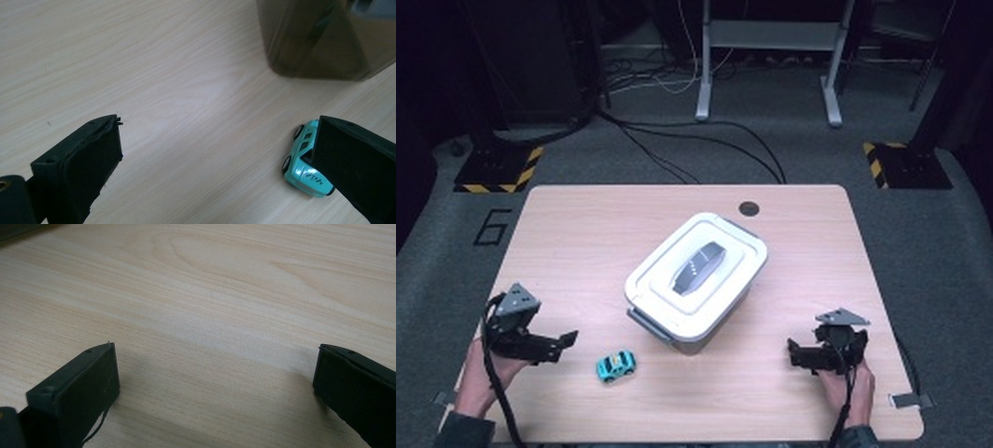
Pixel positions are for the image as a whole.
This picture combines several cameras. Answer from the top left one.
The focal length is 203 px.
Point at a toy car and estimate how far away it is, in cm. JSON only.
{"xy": [303, 163], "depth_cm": 16.9}
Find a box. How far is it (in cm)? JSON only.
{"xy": [317, 42], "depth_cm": 18.0}
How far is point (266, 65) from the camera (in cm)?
24.8
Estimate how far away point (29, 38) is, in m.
0.270
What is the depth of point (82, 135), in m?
0.070
